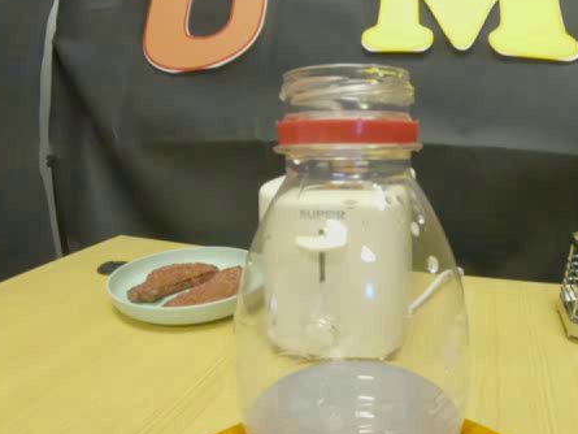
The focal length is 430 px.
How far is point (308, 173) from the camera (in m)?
0.094
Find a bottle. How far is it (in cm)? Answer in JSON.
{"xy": [355, 373], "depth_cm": 9.1}
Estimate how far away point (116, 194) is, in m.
0.806
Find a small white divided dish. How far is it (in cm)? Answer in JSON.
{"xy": [129, 276], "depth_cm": 50.7}
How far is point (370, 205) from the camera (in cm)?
9.2
